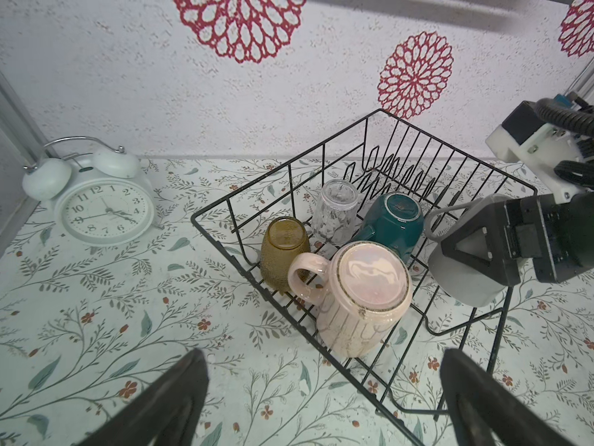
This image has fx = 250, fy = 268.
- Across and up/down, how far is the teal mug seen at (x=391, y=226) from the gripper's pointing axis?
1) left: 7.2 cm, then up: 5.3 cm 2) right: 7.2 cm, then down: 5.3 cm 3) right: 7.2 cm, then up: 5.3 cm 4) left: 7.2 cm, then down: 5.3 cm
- 2)
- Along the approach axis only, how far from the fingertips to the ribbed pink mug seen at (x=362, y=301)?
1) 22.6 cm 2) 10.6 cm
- 2)
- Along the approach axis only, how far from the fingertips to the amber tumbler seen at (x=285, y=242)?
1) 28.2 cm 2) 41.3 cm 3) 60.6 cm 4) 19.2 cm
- 4)
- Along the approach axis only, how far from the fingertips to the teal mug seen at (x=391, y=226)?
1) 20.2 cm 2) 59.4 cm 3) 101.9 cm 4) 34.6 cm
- 1)
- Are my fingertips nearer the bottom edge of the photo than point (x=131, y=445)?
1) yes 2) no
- 2)
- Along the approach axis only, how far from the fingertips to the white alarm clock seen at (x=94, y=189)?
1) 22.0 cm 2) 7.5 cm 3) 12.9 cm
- 1)
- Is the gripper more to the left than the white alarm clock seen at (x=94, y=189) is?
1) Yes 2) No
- 2)
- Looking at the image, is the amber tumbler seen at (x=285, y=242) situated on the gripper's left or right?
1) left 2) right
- 1)
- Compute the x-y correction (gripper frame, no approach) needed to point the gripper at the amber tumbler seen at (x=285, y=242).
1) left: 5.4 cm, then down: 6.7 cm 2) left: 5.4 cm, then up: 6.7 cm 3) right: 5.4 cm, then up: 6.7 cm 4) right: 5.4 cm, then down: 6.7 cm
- 1)
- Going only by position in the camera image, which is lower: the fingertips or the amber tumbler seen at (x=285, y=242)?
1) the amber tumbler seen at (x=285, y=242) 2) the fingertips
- 2)
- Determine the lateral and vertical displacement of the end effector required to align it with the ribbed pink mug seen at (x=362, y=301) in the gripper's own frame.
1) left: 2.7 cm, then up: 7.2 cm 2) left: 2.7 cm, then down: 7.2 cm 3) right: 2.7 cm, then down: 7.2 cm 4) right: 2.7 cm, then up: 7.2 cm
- 3)
